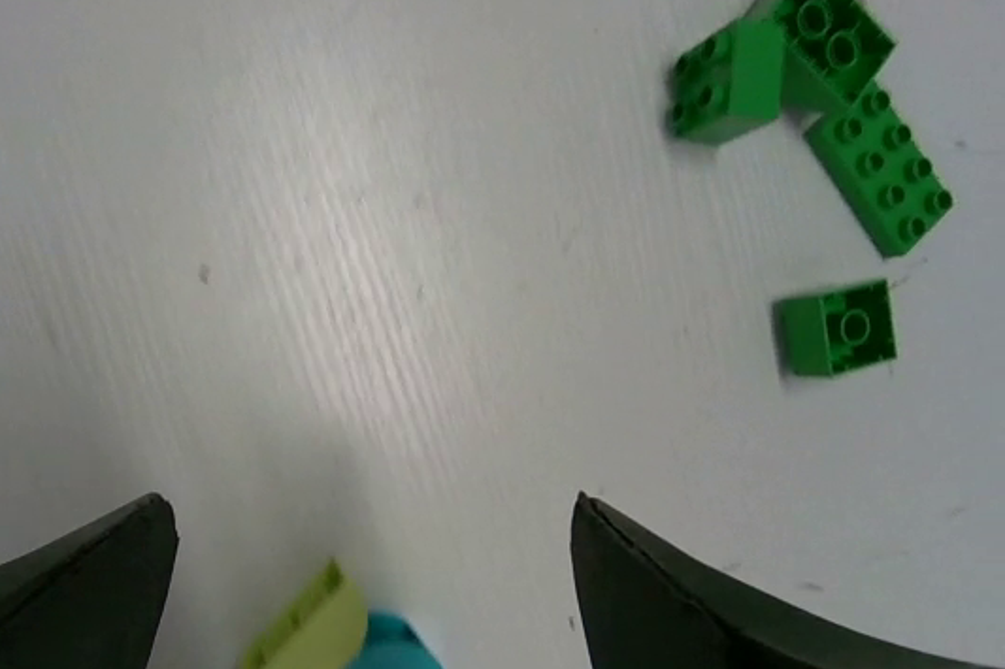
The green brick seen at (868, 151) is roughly 3.3 cm across.
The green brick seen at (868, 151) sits 28.0 cm from the camera.
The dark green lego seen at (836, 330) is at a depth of 27.6 cm.
